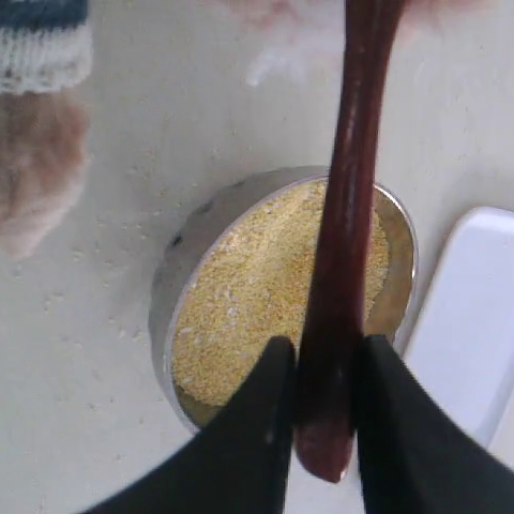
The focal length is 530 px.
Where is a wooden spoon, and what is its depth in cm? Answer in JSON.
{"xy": [333, 327], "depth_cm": 11.0}
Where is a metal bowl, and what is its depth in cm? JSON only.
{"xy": [205, 229], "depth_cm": 20.4}
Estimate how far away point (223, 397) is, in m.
0.25
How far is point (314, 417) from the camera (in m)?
0.11
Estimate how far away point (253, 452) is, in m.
0.07
